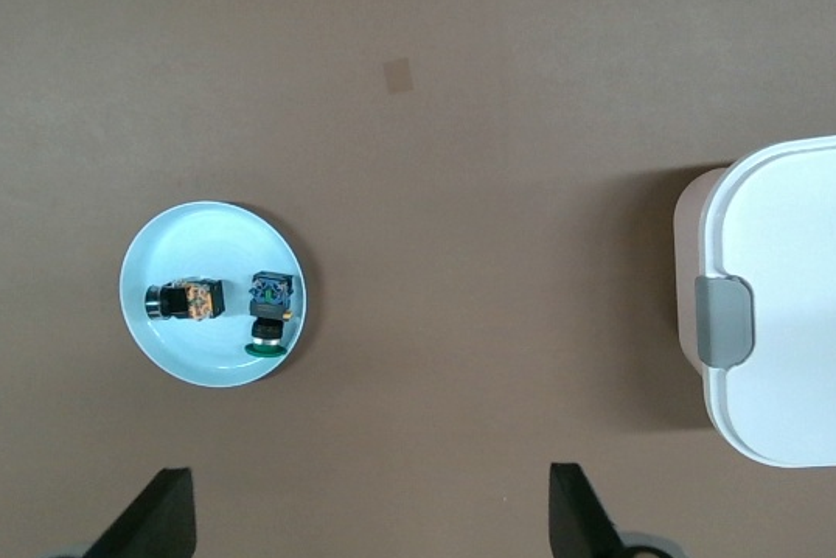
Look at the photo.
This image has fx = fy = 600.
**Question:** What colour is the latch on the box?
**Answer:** Grey

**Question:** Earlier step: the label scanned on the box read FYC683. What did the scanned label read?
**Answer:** FYC683

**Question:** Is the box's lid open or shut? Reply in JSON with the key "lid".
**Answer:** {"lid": "shut"}

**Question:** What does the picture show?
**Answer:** A top-down view of a brown surface with a light blue round plate holding two small switch-like components, a white-lidded box at the right, and two dark gripper fingers at the bottom edge.

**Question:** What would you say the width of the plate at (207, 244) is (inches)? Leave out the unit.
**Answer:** 7.4

